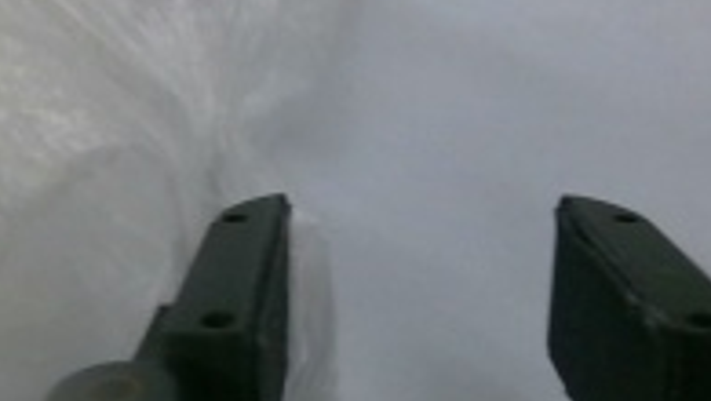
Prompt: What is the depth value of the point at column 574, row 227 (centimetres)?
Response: ~9.5 centimetres

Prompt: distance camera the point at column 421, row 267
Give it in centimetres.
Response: ~15.4 centimetres

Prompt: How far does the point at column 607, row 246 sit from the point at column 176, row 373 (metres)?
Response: ~0.048 metres

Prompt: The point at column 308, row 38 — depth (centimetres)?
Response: ~18.0 centimetres

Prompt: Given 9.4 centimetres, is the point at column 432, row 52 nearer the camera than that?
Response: No

